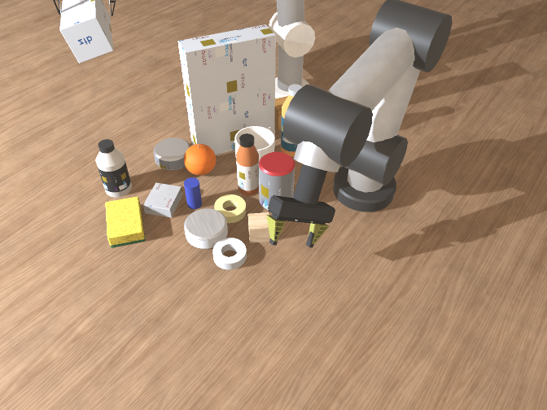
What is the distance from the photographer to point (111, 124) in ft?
4.15

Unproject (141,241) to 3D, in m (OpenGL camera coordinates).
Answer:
(-0.264, -0.072, -0.988)

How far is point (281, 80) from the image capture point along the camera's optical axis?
4.281 feet

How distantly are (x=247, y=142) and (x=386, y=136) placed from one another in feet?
0.90

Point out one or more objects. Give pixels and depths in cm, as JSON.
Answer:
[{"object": "sponge", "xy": [124, 222], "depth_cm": 98.6}, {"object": "box", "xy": [229, 84], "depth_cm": 106.6}, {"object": "bottle", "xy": [247, 166], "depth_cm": 102.7}]

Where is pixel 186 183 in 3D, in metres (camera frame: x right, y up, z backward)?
(-0.179, 0.045, -1.021)

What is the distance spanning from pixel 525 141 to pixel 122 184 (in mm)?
984

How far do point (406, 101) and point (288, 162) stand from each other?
0.845ft

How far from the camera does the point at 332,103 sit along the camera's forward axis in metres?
0.79

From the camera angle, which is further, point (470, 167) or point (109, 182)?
point (470, 167)

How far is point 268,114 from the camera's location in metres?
1.17

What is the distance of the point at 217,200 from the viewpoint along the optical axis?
1.05 metres

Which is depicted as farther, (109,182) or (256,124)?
(256,124)

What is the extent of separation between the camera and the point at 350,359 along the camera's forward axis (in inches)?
32.15

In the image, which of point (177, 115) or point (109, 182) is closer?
point (109, 182)

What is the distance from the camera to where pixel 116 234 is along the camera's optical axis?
0.96m

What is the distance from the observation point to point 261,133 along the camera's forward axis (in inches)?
45.18

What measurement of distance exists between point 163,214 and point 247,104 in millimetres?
314
